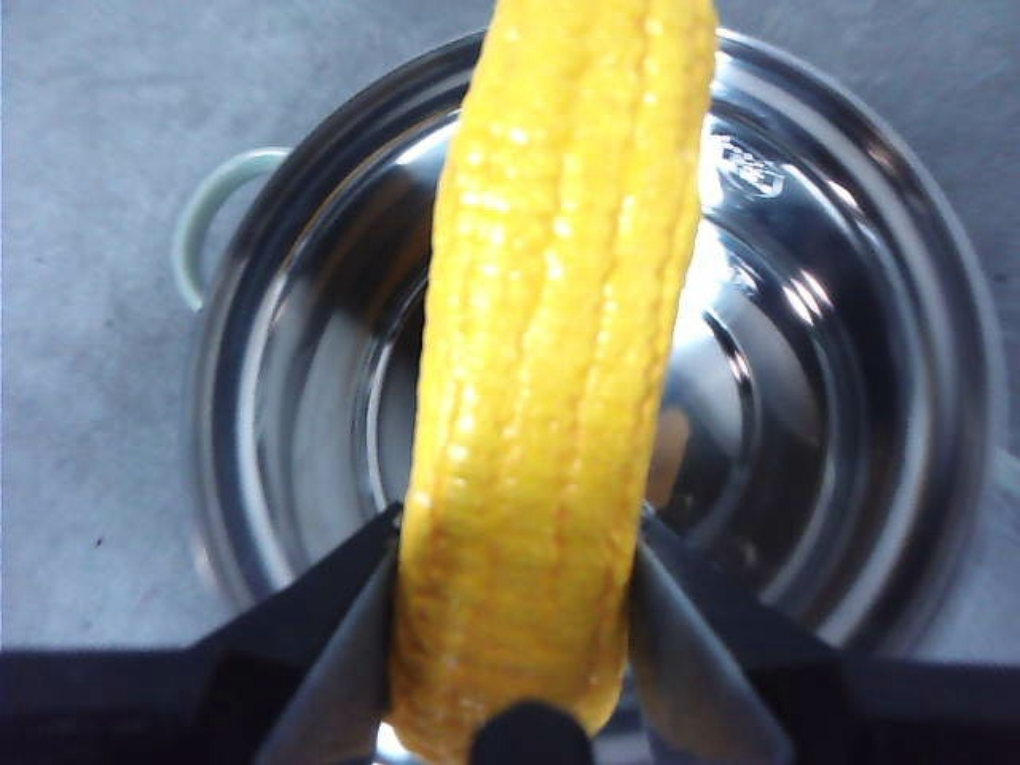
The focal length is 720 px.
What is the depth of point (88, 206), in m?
0.435
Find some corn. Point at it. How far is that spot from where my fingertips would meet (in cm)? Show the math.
Where the fingertips would meet: at (528, 552), depth ~ 12.3 cm
Corn: at (558, 367), depth ~ 9.7 cm
Forward = object depth - fingertip depth = 9.7 - 12.3 = -2.6 cm
Right of the fingertips ~ 0.4 cm
Down from the fingertips ~ -3.1 cm
Total distance = sqrt(forward**2 + right**2 + down**2) = sqrt((-2.6)**2 + 0.4**2 + (-3.1)**2) = 4.1 cm
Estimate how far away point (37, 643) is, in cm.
38.1
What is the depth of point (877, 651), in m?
0.175
